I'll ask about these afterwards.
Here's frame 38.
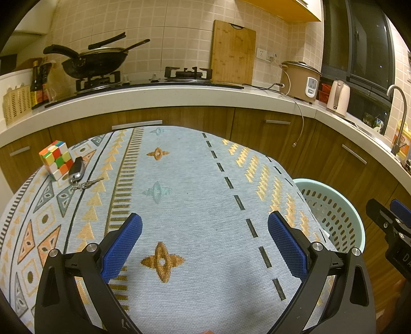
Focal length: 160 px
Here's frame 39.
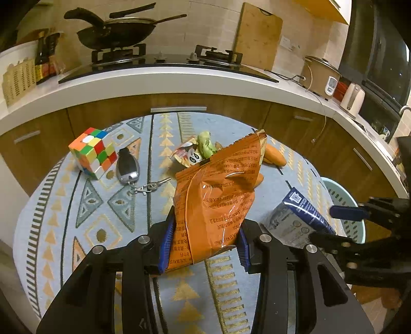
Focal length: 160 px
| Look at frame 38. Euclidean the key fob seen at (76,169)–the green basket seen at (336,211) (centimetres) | 63.2 |
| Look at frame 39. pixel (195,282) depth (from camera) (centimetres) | 14.0 |
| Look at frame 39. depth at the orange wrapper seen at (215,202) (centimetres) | 9.1 |
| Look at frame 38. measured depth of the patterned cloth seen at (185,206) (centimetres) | 19.6 |
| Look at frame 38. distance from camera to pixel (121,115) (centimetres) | 36.0 |
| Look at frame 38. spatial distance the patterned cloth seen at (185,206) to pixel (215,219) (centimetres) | 4.2 |
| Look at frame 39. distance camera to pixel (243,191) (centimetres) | 9.7 |
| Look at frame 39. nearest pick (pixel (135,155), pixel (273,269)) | pixel (273,269) |
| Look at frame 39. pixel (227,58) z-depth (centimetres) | 51.7 |
